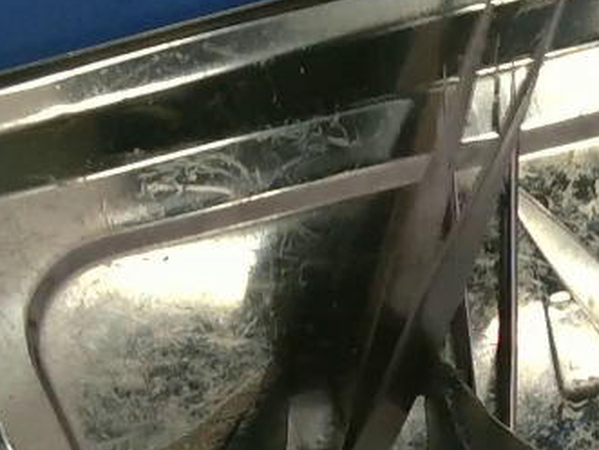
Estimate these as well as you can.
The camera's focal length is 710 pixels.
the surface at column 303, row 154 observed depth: 14.0 cm
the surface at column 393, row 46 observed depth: 13.1 cm
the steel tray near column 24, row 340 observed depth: 15.9 cm
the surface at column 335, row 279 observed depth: 14.6 cm
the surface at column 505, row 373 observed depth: 14.7 cm
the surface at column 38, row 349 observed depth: 15.9 cm
